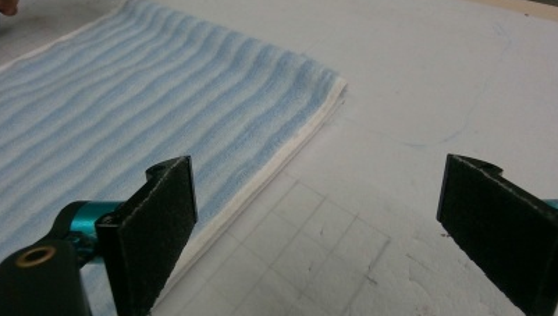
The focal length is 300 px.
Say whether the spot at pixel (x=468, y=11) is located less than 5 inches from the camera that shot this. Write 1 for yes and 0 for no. 0
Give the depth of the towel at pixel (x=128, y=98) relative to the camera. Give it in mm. ~234 millimetres
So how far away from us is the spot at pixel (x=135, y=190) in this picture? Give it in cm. ~18.1 centimetres
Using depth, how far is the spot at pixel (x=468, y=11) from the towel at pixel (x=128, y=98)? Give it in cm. ~30.6 centimetres
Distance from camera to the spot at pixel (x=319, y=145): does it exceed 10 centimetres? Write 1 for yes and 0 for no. 1
